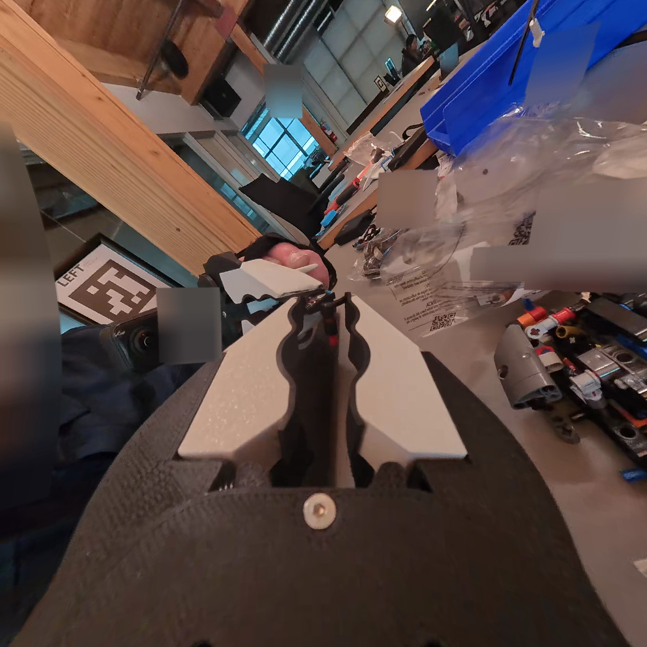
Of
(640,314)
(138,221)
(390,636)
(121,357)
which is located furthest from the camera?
(138,221)

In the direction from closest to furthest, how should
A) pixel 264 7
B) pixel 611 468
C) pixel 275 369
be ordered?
pixel 275 369 → pixel 611 468 → pixel 264 7

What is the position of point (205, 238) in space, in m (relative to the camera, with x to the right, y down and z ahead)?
(-0.318, -0.229, 0.728)

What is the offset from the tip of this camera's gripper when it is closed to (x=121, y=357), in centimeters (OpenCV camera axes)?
(-14.8, 3.9, 4.6)

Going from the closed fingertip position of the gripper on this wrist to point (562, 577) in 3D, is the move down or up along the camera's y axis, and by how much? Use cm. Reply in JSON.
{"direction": "down", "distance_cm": 5.7}

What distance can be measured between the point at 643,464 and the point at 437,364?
11.4 cm

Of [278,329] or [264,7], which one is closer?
[278,329]

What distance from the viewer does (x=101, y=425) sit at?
1.045 feet

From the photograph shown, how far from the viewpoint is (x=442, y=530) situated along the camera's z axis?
0.155 feet

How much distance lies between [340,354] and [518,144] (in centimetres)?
33.6

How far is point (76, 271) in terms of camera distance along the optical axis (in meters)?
0.745

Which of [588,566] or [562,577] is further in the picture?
[588,566]

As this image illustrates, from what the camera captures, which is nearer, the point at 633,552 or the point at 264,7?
the point at 633,552

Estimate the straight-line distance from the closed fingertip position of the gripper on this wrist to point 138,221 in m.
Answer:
0.789

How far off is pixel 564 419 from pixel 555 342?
0.045 metres

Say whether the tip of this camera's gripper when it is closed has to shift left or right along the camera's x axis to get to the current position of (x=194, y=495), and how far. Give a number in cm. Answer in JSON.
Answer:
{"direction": "left", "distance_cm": 2.7}

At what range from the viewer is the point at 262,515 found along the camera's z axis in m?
0.049

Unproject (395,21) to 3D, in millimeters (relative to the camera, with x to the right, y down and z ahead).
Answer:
(1314, -5510, 4957)

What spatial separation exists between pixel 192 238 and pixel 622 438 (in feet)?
2.719

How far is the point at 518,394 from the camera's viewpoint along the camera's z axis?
0.474 feet

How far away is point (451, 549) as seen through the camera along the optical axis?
45mm

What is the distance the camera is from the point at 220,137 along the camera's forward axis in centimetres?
462.4

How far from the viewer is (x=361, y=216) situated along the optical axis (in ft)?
2.209

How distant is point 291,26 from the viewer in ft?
15.435

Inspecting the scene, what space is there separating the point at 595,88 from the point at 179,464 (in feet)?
1.903

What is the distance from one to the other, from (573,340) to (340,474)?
20.8 centimetres

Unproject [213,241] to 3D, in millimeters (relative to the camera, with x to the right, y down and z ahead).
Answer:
(-296, -220, 731)
